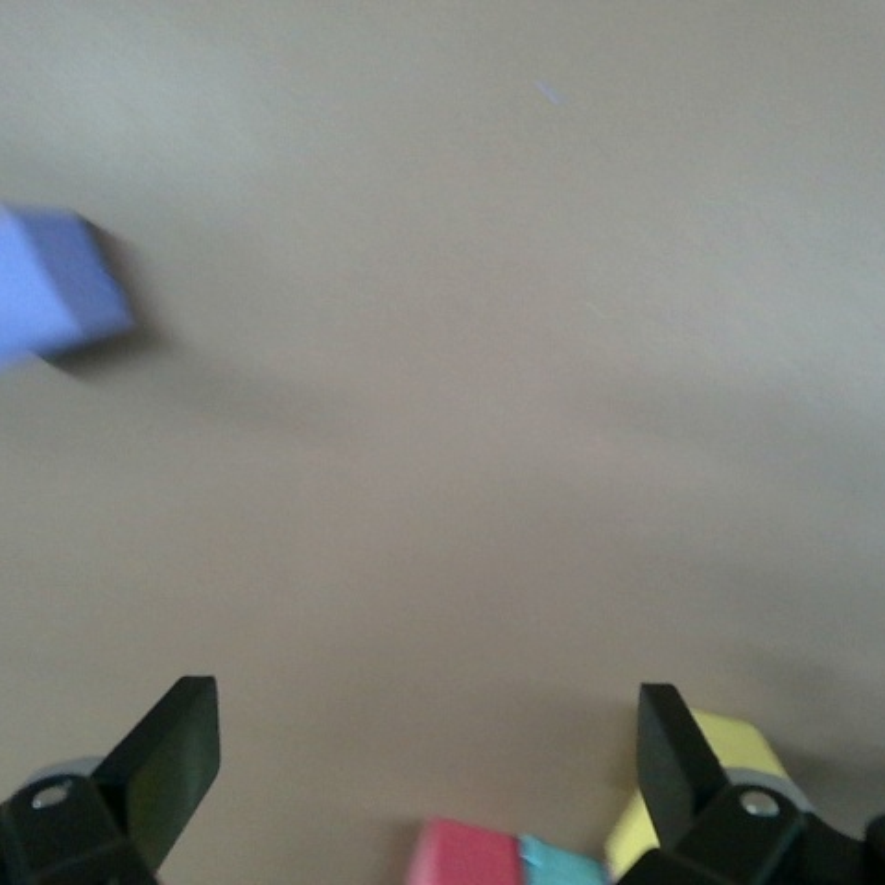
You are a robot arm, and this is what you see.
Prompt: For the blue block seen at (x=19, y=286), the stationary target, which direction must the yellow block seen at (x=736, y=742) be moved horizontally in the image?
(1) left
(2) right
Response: (1)

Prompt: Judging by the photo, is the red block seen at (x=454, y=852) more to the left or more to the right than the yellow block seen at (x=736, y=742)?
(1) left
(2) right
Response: (1)

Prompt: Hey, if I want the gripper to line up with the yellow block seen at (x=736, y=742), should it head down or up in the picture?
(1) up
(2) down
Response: (2)

